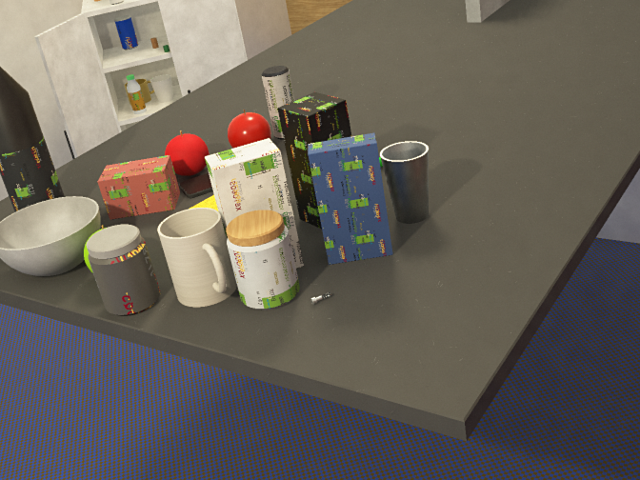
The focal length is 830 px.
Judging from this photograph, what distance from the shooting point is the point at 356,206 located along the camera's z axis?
44.21 inches

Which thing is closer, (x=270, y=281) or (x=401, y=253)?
(x=270, y=281)

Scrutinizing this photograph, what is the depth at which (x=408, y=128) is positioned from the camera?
1.56m

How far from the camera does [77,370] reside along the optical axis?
2555 mm

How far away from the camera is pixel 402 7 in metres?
2.35

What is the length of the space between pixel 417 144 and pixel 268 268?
321 millimetres

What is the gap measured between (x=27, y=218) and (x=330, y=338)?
611 millimetres

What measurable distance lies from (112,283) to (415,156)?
1.561 ft

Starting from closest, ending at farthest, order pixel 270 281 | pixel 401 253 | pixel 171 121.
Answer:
1. pixel 270 281
2. pixel 401 253
3. pixel 171 121

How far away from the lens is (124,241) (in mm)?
1096

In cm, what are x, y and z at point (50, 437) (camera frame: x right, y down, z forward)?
(-75.3, 55.1, 228.7)

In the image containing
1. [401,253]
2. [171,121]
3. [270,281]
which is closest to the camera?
[270,281]

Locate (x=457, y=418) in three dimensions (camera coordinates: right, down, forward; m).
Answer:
(0.141, 0.183, 0.855)

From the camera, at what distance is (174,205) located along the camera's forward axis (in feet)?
4.66

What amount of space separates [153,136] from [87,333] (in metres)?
1.18

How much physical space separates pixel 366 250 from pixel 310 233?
0.429 ft

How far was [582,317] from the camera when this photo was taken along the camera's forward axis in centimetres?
237.1

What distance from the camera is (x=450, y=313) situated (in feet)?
3.33

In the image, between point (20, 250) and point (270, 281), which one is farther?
point (20, 250)

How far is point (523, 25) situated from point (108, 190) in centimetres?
112.8

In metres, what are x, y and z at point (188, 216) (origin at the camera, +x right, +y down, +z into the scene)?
(-0.184, -0.033, 1.151)

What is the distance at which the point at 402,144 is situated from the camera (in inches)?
48.49
